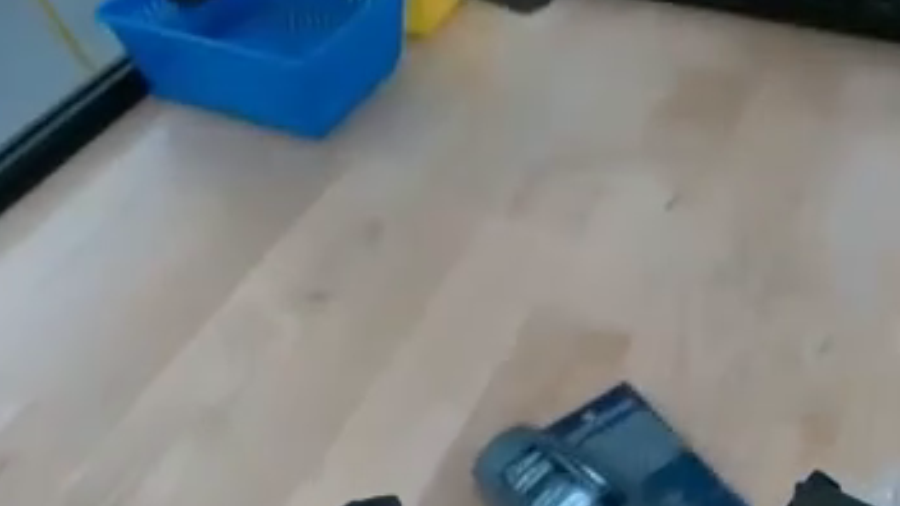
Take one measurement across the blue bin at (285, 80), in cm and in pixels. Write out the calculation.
Physical size ~ 16.8 cm
Edge pixels: (104, 5), (396, 57)
Size in the image = sqrt((396 - 104)**2 + (57 - 5)**2) = 297 px
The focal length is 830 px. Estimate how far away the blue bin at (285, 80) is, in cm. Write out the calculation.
Depth = focal length * physical size / size in the image = 830 * 16.8 / 297 = 46.9 cm
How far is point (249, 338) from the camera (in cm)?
38.1
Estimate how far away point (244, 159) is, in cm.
46.5
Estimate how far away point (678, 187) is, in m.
0.43
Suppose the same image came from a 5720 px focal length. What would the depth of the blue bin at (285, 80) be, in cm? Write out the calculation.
Depth = focal length * physical size / size in the image = 5720 * 16.8 / 297 = 323.6 cm
